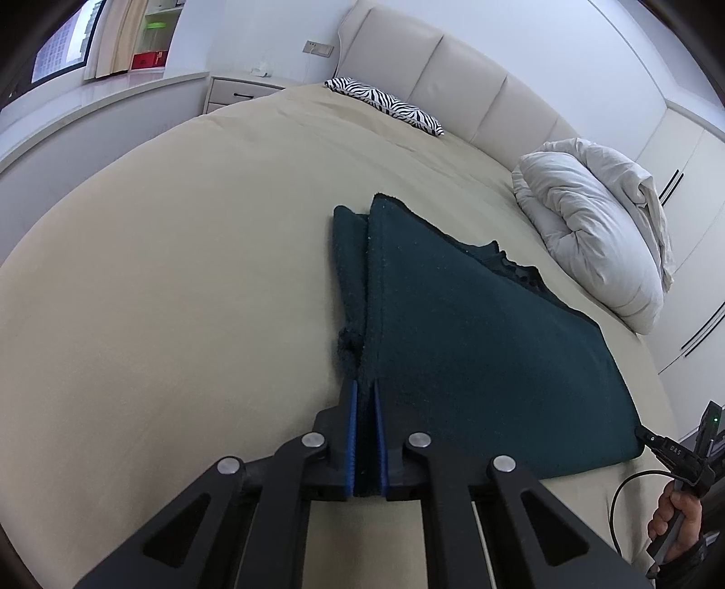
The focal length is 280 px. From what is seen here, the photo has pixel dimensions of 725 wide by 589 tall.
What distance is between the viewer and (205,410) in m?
0.108

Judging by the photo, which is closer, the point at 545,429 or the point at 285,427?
the point at 285,427

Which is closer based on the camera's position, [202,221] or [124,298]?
[124,298]

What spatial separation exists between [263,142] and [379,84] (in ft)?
4.456

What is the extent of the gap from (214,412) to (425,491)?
9.7 centimetres

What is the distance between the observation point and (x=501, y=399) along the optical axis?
0.169 meters

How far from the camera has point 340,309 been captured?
180 millimetres

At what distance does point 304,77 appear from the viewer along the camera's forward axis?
4.010 ft

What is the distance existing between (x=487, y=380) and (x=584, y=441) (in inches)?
5.77

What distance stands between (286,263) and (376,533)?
0.172 metres

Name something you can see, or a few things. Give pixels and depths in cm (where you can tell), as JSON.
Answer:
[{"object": "dark green garment", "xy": [476, 354], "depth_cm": 18.2}, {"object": "beige bed", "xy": [181, 272], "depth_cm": 14.5}, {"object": "white duvet", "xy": [598, 236]}, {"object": "zebra pillow", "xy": [385, 104], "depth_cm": 98.4}]

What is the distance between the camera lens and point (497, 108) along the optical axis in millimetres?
1134

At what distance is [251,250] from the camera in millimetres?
180

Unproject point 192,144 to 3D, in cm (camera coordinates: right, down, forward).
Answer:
(-20.6, -20.7, 24.7)

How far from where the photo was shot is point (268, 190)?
0.234 meters

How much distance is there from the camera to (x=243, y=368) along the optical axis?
0.425ft

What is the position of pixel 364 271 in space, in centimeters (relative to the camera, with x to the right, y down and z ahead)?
(0.2, -3.0, 19.5)

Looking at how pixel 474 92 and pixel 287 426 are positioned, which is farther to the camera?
pixel 474 92
